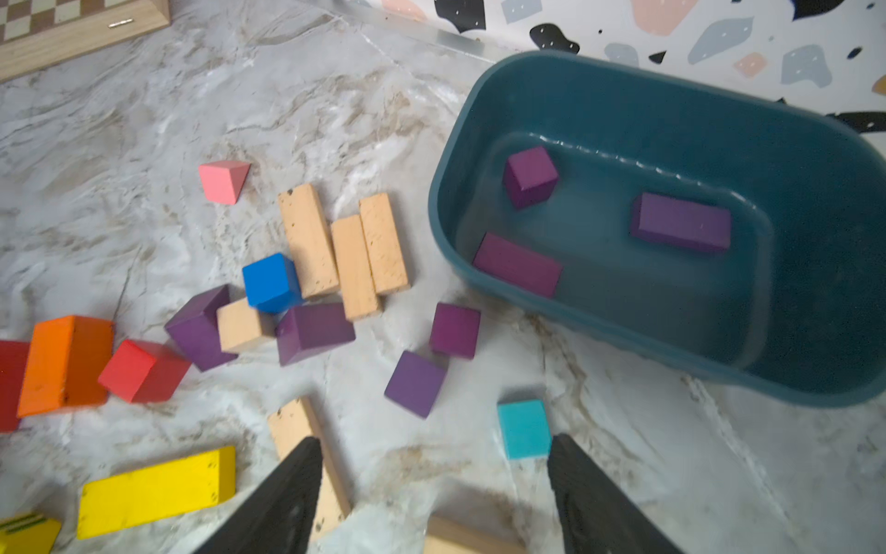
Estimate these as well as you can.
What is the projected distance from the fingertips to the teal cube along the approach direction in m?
approx. 0.070 m

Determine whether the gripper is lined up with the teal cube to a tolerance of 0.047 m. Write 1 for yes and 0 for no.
0

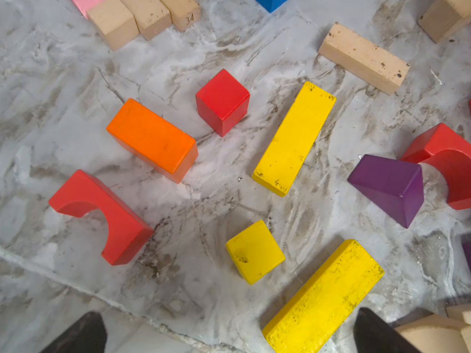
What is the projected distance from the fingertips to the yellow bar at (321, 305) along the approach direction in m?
approx. 0.049 m

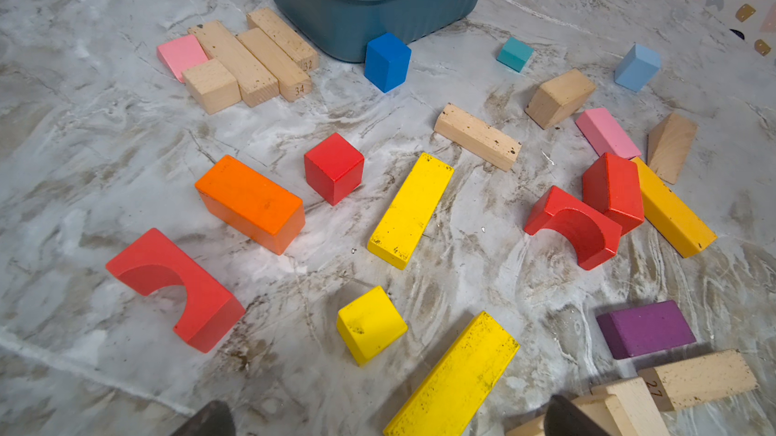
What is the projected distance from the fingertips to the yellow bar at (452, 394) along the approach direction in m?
approx. 0.051 m

